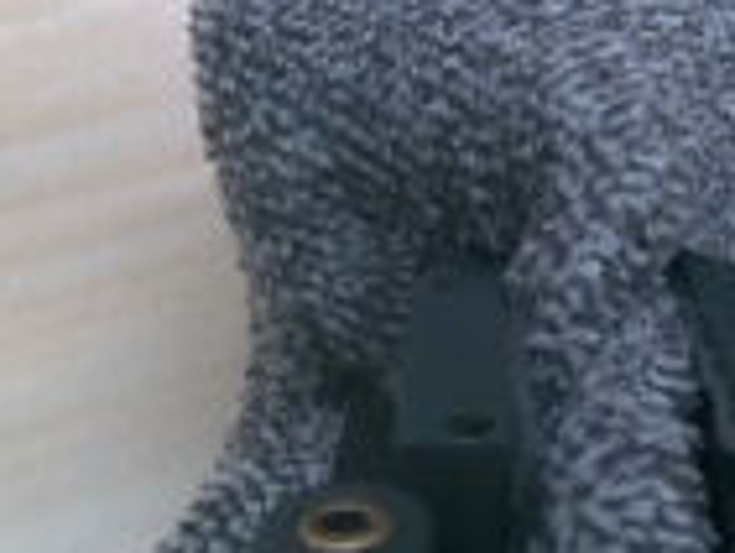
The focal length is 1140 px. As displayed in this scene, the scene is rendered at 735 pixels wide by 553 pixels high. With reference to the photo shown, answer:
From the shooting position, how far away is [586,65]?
9.0 centimetres

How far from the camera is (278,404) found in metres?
0.100

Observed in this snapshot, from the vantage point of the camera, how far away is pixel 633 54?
0.093 m

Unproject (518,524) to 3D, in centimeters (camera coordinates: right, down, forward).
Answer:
(1.0, 1.7, 7.5)

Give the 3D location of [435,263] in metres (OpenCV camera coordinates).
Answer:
(0.006, -0.001, 0.093)

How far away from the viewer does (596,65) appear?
9.1 centimetres

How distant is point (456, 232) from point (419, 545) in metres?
0.035

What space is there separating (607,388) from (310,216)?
3.0cm

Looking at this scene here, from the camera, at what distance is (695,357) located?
0.082 m

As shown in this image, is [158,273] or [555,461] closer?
[555,461]

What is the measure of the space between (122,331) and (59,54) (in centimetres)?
5.6

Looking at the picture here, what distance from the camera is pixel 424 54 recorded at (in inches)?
3.55

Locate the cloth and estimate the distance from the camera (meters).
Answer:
[596,65], 0.091 meters

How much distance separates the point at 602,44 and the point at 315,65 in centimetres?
2.4

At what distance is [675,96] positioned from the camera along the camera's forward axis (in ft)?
0.305

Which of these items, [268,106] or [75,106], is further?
[75,106]

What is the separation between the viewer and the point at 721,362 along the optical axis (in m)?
0.078

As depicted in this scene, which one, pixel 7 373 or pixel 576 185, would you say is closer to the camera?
pixel 576 185
